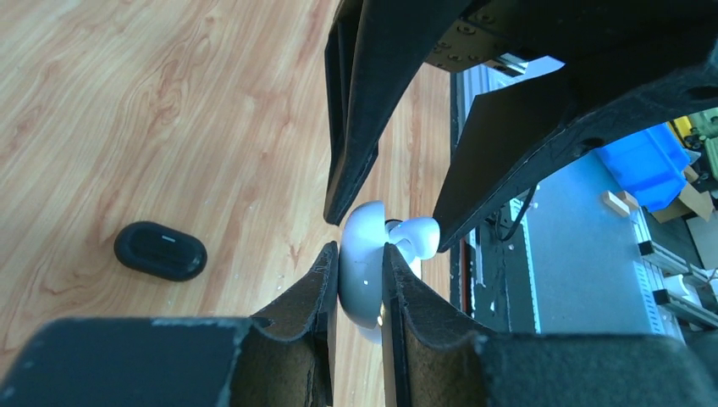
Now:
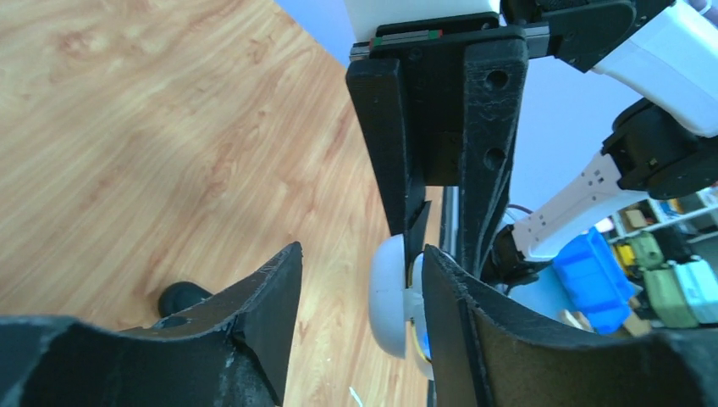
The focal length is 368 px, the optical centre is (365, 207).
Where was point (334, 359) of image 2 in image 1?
hidden
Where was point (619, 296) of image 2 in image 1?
[672, 166]
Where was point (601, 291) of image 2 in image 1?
[650, 164]
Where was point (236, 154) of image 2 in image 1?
[185, 72]
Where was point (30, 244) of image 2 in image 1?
out of view
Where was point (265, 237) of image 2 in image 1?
[235, 161]
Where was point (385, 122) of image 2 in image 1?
moved
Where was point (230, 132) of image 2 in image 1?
[173, 47]
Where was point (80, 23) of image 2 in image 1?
out of view
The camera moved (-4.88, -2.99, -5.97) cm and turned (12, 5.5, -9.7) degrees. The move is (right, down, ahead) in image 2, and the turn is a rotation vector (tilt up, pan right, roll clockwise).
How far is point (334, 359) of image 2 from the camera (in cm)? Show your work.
In image 1: hidden, so can't triangulate
Depth ≈ 41.1 cm
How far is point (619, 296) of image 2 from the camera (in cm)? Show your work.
In image 1: (672, 166)
Lens distortion: small
With the camera's turn undone = (672, 166) rotated by (-12, -5.5, 9.7) degrees = (616, 290)
Disparity in y = 290 - 296 = -6 px, too small to triangulate
Depth ≈ 89.3 cm
